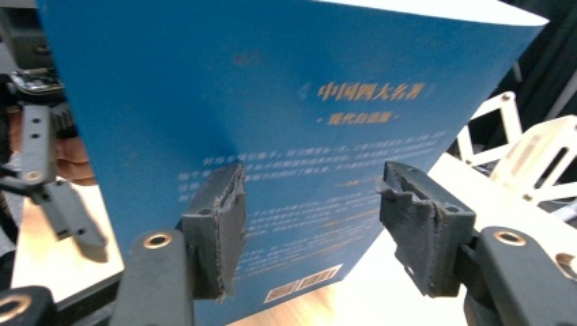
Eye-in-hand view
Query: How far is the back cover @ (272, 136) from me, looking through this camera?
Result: 10.8 cm from the camera.
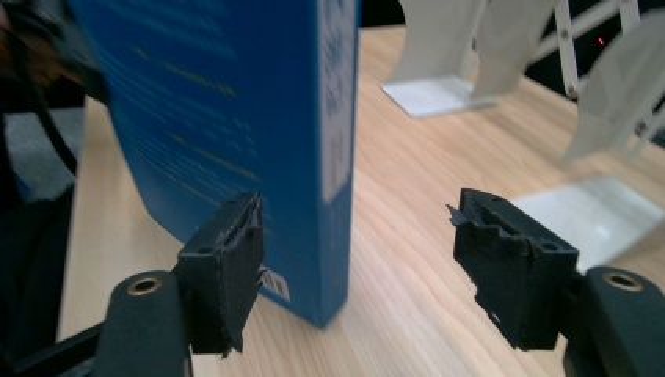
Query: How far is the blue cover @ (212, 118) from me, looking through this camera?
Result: 15.0 cm from the camera.
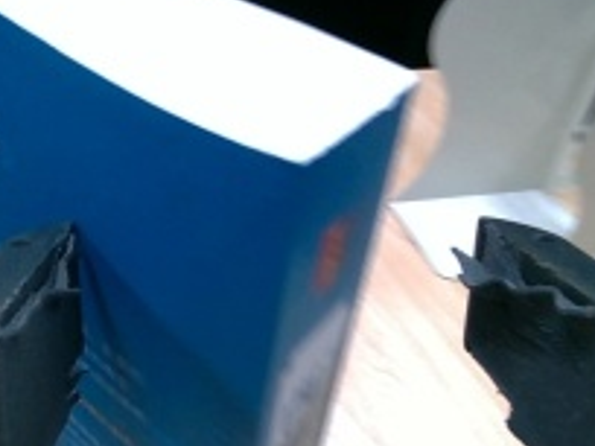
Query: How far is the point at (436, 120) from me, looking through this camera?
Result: 60.6 cm from the camera.
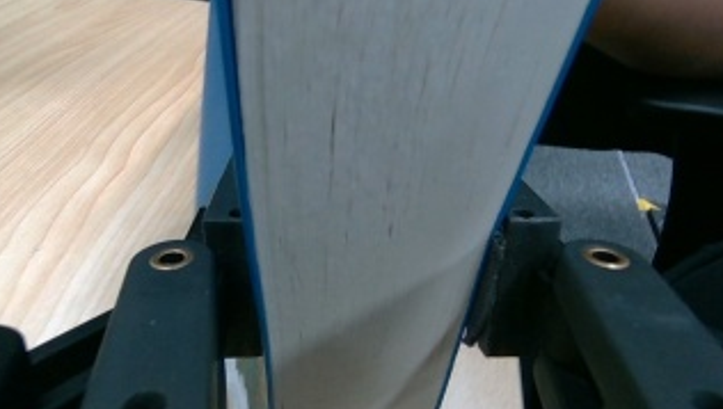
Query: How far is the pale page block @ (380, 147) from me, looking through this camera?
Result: 6.4 cm from the camera.
